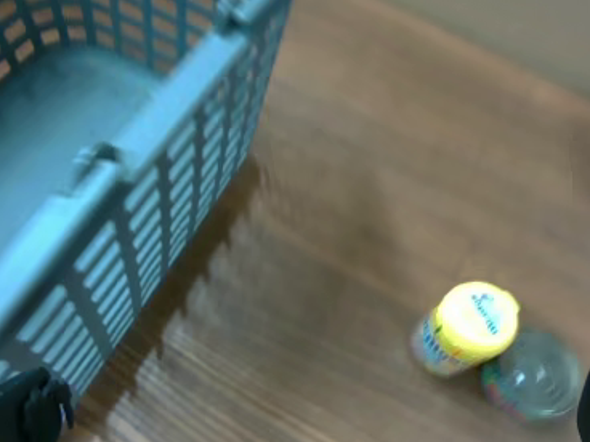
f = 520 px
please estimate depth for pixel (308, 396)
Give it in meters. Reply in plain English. From where the picture was taken, pixel (308, 396) is about 0.431 meters away.
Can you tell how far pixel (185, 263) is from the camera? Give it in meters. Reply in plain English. In camera coordinates, pixel (185, 263) has a depth of 0.472 meters.
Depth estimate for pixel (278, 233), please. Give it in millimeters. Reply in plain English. From the viewpoint of this photo, pixel (278, 233) is 499 millimeters away.
